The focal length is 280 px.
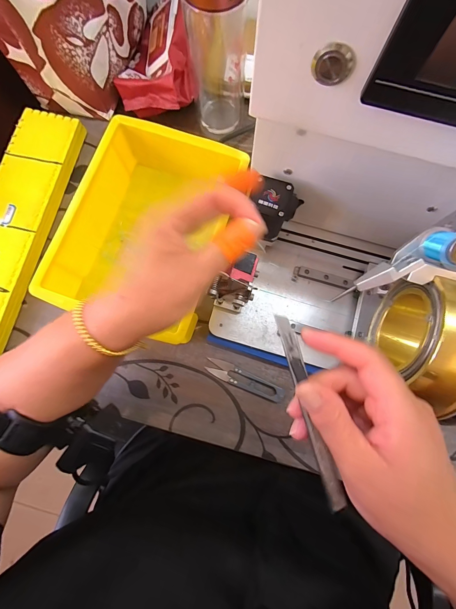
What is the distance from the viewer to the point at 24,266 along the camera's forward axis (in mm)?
366

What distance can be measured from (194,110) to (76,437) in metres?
0.44

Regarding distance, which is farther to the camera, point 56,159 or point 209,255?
point 56,159

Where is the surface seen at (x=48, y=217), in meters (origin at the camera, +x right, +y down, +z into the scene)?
(-0.247, -0.120, 0.384)

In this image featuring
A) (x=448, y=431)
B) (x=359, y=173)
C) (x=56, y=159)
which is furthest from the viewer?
(x=56, y=159)

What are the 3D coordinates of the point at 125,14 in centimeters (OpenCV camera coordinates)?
(-13.5, -38.1, 36.9)

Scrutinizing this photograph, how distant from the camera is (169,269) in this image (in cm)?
17.0

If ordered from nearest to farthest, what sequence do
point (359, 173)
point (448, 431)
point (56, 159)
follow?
point (359, 173), point (448, 431), point (56, 159)

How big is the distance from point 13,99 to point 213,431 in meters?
0.60

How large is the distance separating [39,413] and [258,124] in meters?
0.30

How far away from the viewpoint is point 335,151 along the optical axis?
268 mm

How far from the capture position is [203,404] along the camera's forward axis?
35.1 cm

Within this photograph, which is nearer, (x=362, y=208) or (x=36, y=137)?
(x=362, y=208)

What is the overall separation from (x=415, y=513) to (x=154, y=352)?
0.29 meters

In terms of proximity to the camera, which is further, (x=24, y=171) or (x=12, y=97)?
(x=12, y=97)

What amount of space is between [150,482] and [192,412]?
0.09 metres

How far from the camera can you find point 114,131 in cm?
34.5

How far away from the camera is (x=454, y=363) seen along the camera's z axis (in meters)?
0.18

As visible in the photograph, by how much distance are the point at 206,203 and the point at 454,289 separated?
188 mm

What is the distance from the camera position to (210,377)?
1.168 feet

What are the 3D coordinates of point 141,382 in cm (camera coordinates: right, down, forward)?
(-11.0, 9.8, 35.6)

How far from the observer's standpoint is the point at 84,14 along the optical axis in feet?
1.07

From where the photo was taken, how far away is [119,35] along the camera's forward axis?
14.73 inches
